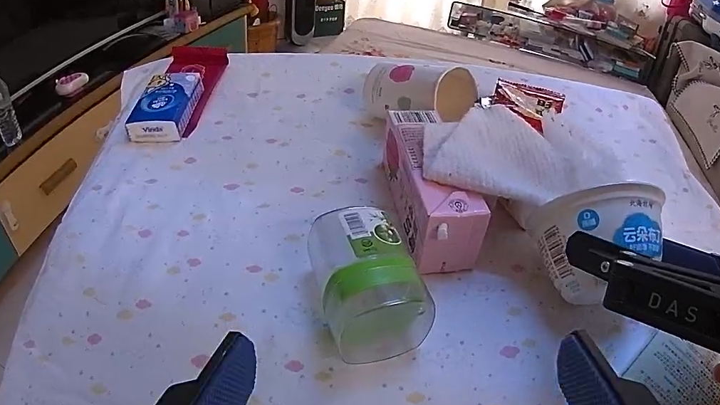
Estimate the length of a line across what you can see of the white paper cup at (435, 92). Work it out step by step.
Real span ≈ 10.1 cm
Edge pixels: (363, 89), (478, 95)
Apparent span = sqrt((478 - 363)^2 + (95 - 89)^2) = 115 px
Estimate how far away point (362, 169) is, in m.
0.34
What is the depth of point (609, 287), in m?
0.17
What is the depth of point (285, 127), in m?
0.38
